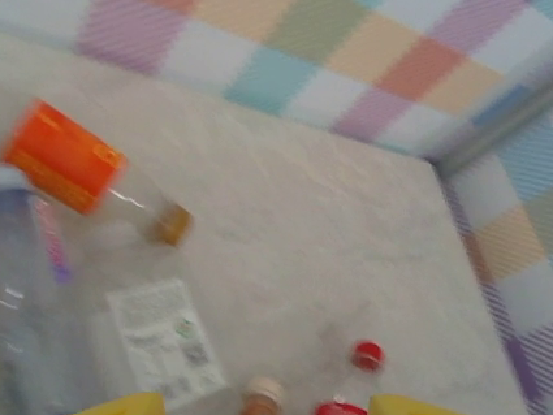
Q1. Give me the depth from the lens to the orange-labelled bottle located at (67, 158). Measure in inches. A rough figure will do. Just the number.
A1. 14

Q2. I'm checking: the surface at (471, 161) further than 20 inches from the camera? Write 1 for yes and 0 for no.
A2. 1

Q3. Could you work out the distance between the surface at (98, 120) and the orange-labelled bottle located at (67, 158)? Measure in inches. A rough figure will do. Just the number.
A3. 5

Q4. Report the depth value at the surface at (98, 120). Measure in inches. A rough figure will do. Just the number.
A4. 19

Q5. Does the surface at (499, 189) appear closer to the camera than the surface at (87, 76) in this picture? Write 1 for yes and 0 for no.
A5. 0

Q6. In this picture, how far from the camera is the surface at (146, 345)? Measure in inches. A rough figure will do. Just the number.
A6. 13

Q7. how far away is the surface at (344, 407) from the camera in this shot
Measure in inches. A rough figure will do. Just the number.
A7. 16

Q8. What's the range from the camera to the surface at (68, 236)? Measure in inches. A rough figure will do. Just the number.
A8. 15

